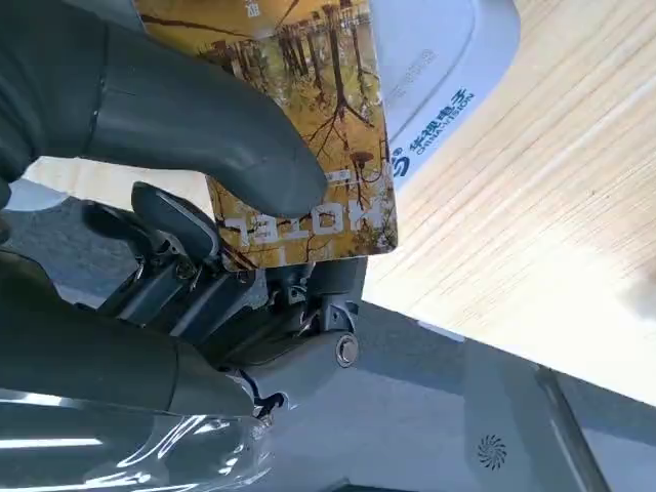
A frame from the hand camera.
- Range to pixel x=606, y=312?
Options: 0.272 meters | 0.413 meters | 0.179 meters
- 0.272 meters
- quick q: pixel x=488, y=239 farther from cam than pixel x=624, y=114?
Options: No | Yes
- Yes
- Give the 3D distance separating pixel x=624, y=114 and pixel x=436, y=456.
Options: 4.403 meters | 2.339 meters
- 2.339 meters
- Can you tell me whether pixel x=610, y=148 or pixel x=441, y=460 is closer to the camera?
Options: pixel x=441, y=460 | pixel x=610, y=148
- pixel x=610, y=148
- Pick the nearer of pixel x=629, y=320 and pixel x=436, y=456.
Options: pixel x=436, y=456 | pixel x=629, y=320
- pixel x=629, y=320
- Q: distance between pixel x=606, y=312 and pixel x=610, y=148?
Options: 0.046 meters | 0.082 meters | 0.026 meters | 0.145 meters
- 0.145 meters
